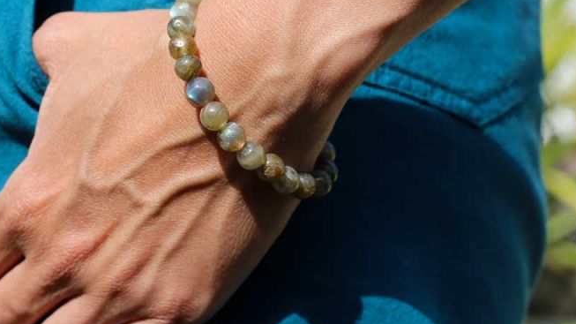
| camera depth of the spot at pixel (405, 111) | 477 millimeters. |
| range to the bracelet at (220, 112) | 427 millimeters. |
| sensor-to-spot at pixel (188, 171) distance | 438 millimeters. |
